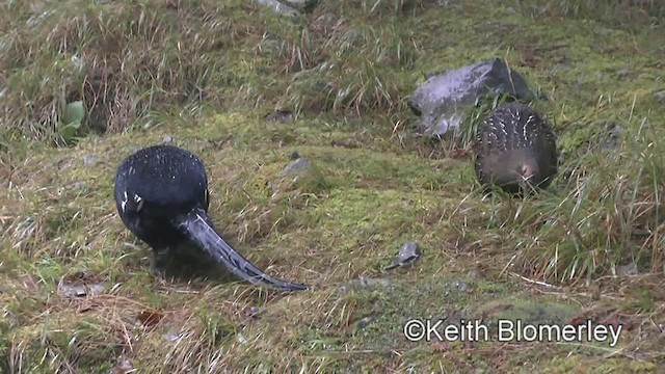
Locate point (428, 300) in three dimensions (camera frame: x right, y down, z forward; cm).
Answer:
(39, 46, 418)

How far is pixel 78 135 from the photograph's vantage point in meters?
6.95

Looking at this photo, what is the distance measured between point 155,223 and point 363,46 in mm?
3025

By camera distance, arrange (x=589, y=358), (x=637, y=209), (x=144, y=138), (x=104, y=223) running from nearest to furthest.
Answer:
1. (x=589, y=358)
2. (x=637, y=209)
3. (x=104, y=223)
4. (x=144, y=138)

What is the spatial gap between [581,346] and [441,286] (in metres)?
0.78

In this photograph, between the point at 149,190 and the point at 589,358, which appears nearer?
the point at 589,358

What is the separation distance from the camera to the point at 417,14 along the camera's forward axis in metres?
7.97

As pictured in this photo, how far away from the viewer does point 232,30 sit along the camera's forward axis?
7.59m

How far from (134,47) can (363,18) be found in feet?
5.58

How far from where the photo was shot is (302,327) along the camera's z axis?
4.08 m

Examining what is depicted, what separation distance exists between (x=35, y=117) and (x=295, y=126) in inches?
71.3

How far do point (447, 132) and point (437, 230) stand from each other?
173 cm

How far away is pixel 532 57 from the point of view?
738 cm

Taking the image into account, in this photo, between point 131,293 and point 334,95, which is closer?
point 131,293

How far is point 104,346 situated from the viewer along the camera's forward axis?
167 inches

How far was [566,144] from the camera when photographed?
20.1 ft

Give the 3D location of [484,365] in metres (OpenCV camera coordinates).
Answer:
(0.55, 0.64, 3.71)

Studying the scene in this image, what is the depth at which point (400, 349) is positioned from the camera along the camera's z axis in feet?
12.7

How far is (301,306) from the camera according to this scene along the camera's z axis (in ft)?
13.8

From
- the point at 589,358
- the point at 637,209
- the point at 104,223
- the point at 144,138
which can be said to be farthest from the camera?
the point at 144,138

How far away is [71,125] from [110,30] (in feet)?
2.78

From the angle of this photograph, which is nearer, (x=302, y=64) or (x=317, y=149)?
(x=317, y=149)

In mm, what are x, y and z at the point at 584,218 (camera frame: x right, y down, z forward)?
(1070, 135, 4395)
